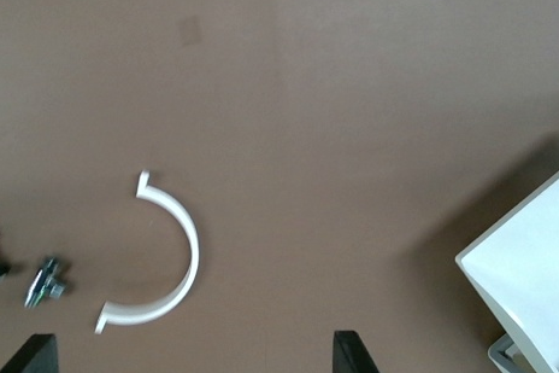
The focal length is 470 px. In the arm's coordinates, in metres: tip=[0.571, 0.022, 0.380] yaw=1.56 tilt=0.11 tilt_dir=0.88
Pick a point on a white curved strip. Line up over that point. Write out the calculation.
White curved strip: pixel (116, 314)
Where the gripper would land: (189, 167)
Error right in the image ≈ -0.093 m
Error up in the image ≈ -0.171 m
Image right, in the arm's axes = (cos(yaw), sin(yaw)) = (cos(1.56), sin(1.56)) = (0.011, 1.000)
Image up, in the arm's axes = (-sin(yaw), cos(yaw)) = (-1.000, 0.011)
Move = error right · image right + error up · image up = -0.093 · (0.011, 1.000) + (-0.171) · (-1.000, 0.011) = (0.170, -0.095) m
Goal = tip + move = (0.571, 0.022) + (0.170, -0.095) = (0.741, -0.073) m
Length of the move = √(0.170² + (-0.095)²) = 0.195 m
Lined up already (within 0.02 m)? 0.195 ≥ 0.02, so no
